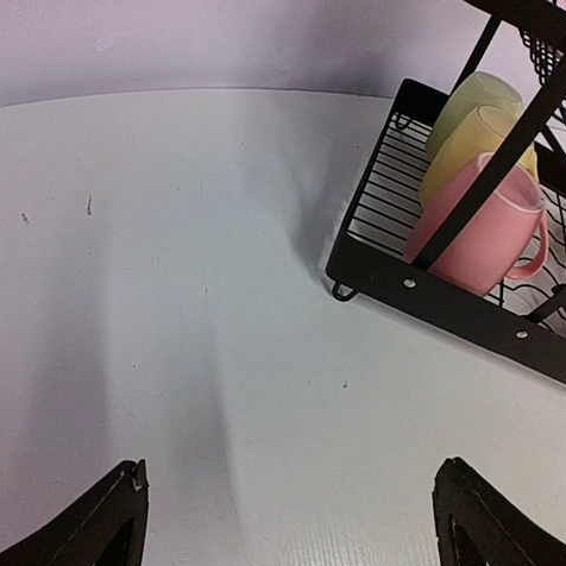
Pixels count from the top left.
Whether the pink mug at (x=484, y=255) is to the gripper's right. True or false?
True
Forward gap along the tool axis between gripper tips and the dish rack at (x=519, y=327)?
15.7 cm in the pointing direction.
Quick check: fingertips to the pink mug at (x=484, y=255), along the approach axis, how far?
Still 17.4 cm.
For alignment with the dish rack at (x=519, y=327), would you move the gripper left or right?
From what I can see, right.
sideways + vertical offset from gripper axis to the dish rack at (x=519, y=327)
Go 16.2 cm to the right and 5.5 cm down.
